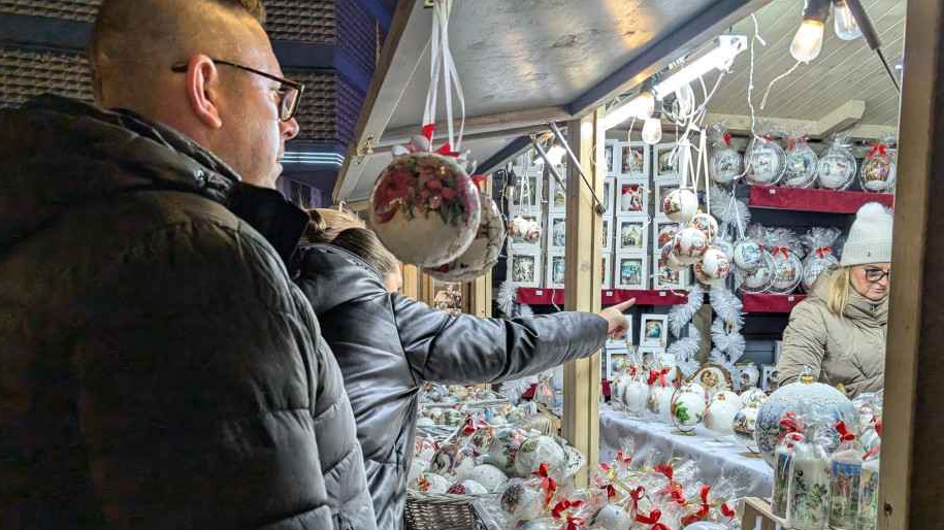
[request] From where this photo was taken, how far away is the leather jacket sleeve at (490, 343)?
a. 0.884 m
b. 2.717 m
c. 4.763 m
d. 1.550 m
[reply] d
